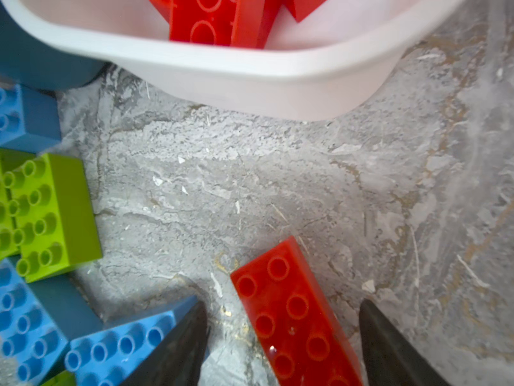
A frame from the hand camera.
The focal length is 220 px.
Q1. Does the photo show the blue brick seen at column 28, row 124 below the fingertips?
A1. No.

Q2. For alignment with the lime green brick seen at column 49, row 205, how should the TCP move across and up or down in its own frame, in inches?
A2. It's 5.1 in left and 1.0 in up.

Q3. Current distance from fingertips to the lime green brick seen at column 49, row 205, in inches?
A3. 5.5 in from the fingertips.

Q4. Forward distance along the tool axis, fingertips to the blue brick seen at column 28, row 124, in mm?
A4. Approximately 76 mm.

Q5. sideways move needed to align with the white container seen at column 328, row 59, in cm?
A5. Something like 1.2 cm right.

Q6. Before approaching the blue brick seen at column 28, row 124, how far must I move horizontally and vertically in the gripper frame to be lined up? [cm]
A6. You'd move 15.5 cm left and 6.1 cm up.

